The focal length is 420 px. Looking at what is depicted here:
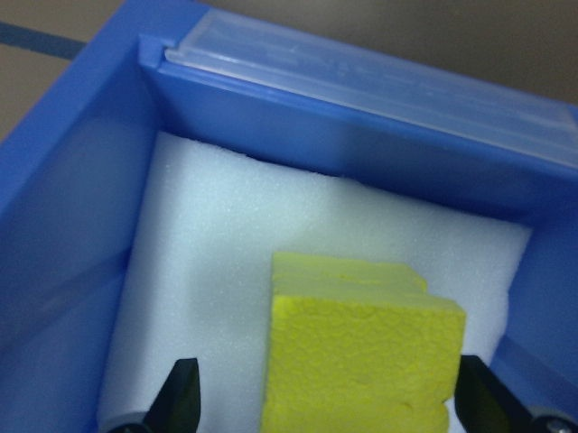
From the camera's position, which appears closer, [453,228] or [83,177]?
[83,177]

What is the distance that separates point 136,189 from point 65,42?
0.299 ft

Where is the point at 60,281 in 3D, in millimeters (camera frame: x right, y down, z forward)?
(-70, 20, 126)

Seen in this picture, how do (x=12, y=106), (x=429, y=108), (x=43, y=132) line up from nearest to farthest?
(x=43, y=132)
(x=429, y=108)
(x=12, y=106)

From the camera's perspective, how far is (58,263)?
122 mm

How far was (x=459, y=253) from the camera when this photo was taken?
188 millimetres

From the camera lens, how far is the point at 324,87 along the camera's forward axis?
5.71 inches

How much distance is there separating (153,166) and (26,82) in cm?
8.6

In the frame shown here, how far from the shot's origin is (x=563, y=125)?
0.524ft

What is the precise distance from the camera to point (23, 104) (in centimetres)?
20.2

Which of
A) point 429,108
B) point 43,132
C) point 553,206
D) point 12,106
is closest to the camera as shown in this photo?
point 43,132

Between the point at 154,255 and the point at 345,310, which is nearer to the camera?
the point at 345,310

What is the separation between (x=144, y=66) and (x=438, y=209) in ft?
0.43

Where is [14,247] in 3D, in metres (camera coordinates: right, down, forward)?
(-0.065, 0.007, 0.098)

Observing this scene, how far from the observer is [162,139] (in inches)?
6.87

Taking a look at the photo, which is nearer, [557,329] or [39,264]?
[39,264]

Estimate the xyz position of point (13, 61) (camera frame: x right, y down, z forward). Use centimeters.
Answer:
(-13.4, -7.5, 20.0)

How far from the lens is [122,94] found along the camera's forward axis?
133 mm

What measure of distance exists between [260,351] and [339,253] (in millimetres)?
57

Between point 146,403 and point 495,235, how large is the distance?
0.571 feet

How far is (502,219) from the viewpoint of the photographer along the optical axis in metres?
0.19

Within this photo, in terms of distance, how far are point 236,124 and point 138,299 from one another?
0.09m

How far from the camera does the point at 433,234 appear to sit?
187 mm
